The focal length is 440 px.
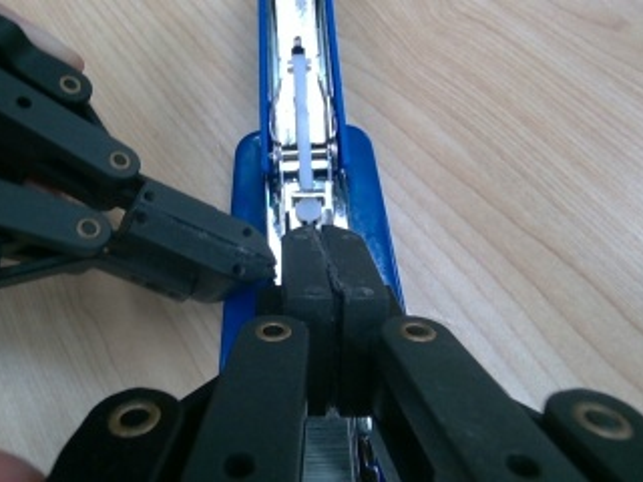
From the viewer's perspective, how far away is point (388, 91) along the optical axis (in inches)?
6.88

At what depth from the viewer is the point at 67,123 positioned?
96 mm

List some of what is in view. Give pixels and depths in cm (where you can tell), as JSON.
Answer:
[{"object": "white pusher rod", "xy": [302, 99], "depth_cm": 13.2}, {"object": "staple strip", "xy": [332, 442]}]

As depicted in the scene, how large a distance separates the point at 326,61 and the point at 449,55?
0.228ft

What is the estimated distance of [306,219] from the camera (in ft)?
0.33

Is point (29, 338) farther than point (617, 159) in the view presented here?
No

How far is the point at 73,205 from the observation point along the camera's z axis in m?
0.09

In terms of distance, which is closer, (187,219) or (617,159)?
(187,219)

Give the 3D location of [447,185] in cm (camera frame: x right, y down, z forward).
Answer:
(4.4, -2.0, 16.0)

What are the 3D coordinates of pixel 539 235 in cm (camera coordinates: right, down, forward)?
(7.3, -0.2, 15.3)

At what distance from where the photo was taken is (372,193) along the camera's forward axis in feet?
0.48

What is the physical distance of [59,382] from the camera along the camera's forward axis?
130 mm

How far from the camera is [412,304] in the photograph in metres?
0.14

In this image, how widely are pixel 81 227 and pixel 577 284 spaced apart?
0.15 m

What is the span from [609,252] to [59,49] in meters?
0.18

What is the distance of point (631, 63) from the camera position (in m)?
0.18

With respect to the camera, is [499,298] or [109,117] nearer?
[499,298]

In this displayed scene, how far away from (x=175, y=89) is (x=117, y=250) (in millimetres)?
99
